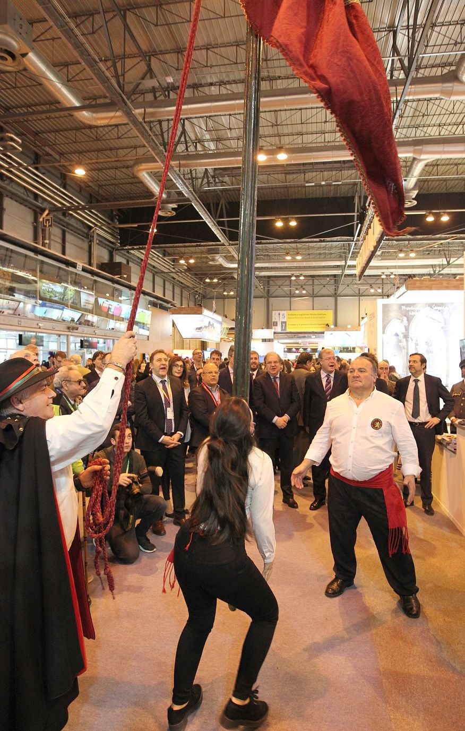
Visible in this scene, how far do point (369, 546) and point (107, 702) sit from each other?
2.54 meters

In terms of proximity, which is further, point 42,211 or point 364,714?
point 42,211

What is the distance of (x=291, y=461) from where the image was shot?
5.13m

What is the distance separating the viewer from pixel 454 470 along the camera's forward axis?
4414mm

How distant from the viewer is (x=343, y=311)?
27406 millimetres

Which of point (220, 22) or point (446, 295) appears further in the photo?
point (446, 295)

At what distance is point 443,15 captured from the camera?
6.49 metres

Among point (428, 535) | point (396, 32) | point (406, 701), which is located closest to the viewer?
point (406, 701)

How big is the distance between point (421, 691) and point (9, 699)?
74.3 inches

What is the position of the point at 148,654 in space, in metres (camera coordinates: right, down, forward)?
(-0.46, 1.60, 2.40)

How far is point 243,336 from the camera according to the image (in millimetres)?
1727

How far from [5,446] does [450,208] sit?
14.3 metres

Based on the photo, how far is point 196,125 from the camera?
8.91 m

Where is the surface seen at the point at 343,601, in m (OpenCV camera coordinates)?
(0.76, 1.62, 2.98)

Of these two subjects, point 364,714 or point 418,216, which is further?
point 418,216

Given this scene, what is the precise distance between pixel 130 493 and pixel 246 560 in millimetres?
1932

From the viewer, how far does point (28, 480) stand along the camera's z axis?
132cm

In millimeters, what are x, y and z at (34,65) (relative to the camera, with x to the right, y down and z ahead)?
(-2497, -3794, 5488)

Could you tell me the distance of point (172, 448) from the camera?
4266mm

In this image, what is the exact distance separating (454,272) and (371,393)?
23.3 metres

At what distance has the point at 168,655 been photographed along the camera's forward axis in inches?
94.6

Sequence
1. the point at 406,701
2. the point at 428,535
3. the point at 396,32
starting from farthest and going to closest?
the point at 396,32, the point at 428,535, the point at 406,701

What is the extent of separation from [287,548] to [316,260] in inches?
654
